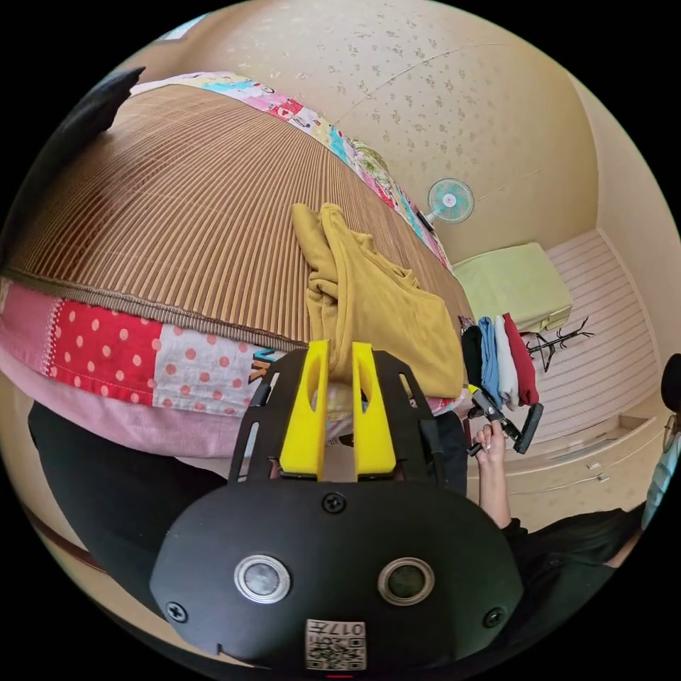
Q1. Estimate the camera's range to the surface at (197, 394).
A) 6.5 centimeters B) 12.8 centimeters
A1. B

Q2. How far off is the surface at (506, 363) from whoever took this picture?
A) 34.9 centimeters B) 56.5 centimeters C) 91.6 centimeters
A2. B

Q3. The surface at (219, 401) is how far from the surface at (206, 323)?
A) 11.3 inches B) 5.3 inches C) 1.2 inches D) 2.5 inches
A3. D

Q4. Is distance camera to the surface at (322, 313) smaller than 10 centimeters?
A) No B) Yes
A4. A

